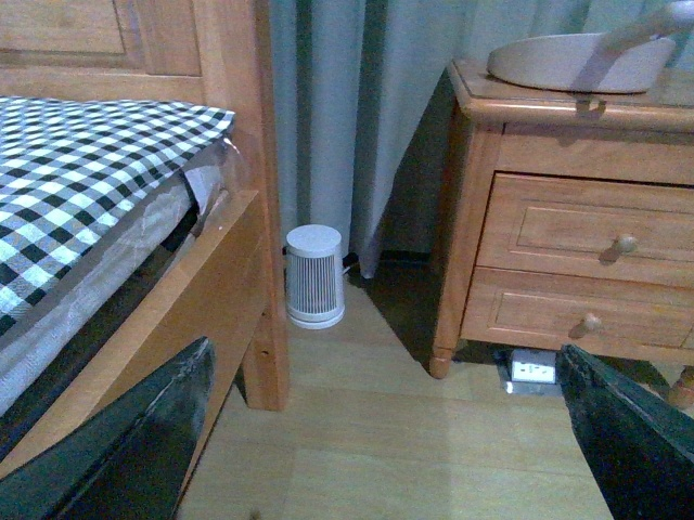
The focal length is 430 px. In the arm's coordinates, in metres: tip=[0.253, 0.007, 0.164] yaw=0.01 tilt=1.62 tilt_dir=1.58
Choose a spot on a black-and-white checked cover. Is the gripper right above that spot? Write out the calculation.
Black-and-white checked cover: at (87, 163)
Where the gripper would land: below the picture
Gap right in the picture ≈ -0.179 m
Gap up in the picture ≈ 0.203 m
Picture right, in the arm's axes = (cos(yaw), sin(yaw)) = (cos(0.01), sin(0.01)) = (1.000, 0.010)
Picture up, in the arm's axes = (-sin(yaw), cos(yaw)) = (-0.010, 1.000)
Move = gap right × picture right + gap up × picture up = -0.179 × (1.000, 0.010) + 0.203 × (-0.010, 1.000) = (-0.181, 0.201) m
New position = tip + move = (0.253, 0.007) + (-0.181, 0.201) = (0.072, 0.208) m
Length of the move = √((-0.181)² + 0.201²) = 0.270 m
Lined up (within 0.02 m)? 0.270 ≥ 0.02, so no
